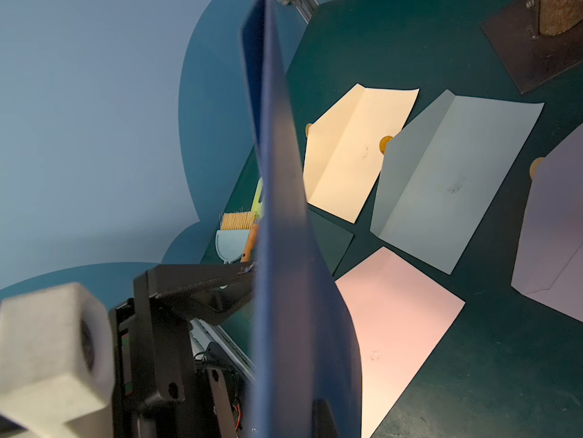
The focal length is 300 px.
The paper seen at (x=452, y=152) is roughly 14 cm across.
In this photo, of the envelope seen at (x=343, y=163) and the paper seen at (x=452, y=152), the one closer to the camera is the paper.
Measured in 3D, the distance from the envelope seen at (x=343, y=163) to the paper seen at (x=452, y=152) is 18 cm.
